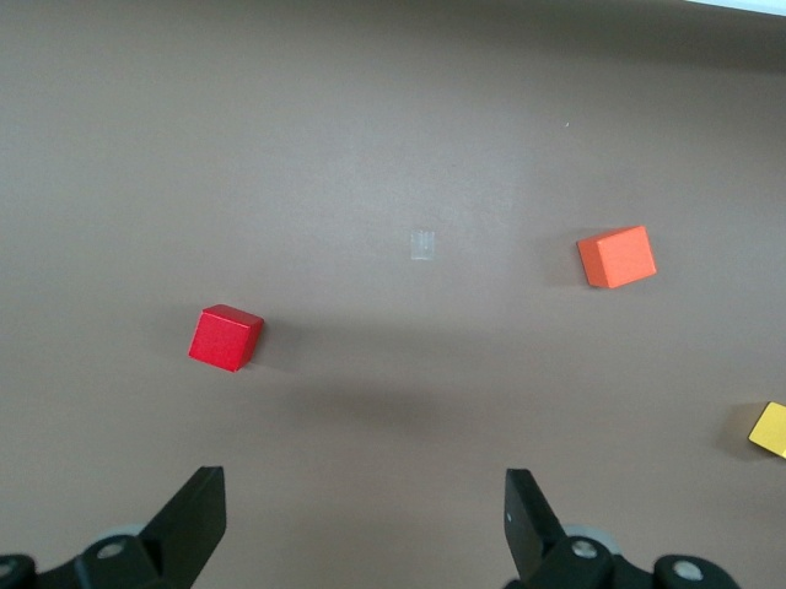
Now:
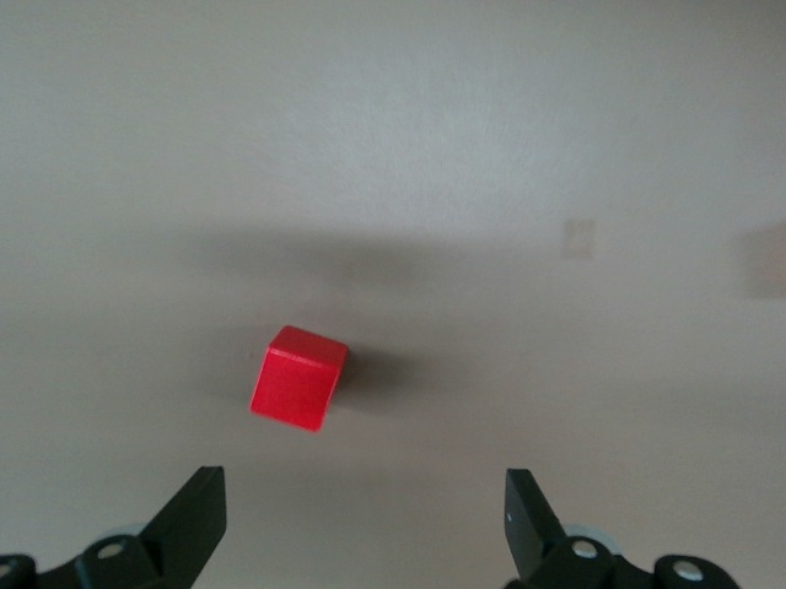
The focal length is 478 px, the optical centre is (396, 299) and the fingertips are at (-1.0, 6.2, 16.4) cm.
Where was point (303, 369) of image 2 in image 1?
[228, 327]
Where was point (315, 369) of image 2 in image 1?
[236, 328]
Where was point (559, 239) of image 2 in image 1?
[409, 244]
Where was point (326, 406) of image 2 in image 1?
[242, 353]
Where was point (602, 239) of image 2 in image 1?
[438, 244]
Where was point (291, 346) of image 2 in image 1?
[220, 312]
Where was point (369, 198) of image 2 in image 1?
[277, 215]
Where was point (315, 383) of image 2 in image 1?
[235, 338]
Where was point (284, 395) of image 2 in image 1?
[212, 345]
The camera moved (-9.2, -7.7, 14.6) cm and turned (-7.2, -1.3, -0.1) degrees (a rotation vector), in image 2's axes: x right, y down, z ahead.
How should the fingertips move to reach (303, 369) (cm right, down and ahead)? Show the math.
Same point in image 1: (228, 327)
Lens distortion: small
Without the rotation = (228, 327) rotated by (7.2, 1.3, 0.1) degrees = (240, 267)
Disparity in y = 267 - 369 = -102 px
Pixels from centre = 267 - 299 = -32 px
Depth = (focal length × move down - pixels from centre × move ahead) / disparity = (478 × (-7.7) - (-32) × 14.6) / (-102) = (-3680.6 - (-467.2)) / (-102) = -3213.4 / (-102) = 31.5 cm
Right of the camera = (x - centre x) × depth / focal length = (303 - 396) × 31.5 / 478 = -6.1 cm
Down from the camera = (y - centre y) × depth / focal length = (369 - 299) × 31.5 / 478 = 4.6 cm
Offset = (right, down, depth) - fingertips = (-6.1, 4.6, 31.5) - (-1.0, 6.2, 16.4) = (-5.1, -1.6, 15.1) cm
Between the fingers? no
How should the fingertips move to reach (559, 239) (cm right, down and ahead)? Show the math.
Same point in image 1: (409, 244)
Lens distortion: small
Without the rotation = (409, 244) rotated by (7.2, 1.3, 0.1) degrees = (420, 182)
Disparity in x = 420 - 559 = -139 px
Pixels from centre = 420 - 396 = 24 px
Depth = (focal length × move right - pixels from centre × move ahead) / disparity = (478 × (-9.2) - 24 × 14.6) / (-139) = (-4397.6 - 350.4) / (-139) = -4748 / (-139) = 34.2 cm
Right of the camera = (x - centre x) × depth / focal length = (559 - 396) × 34.2 / 478 = 11.7 cm
Down from the camera = (y - centre y) × depth / focal length = (239 - 299) × 34.2 / 478 = -4.3 cm
Offset = (right, down, depth) - fingertips = (11.7, -4.3, 34.2) - (-1.0, 6.2, 16.4) = (12.7, -10.5, 17.8) cm
Between the fingers? no
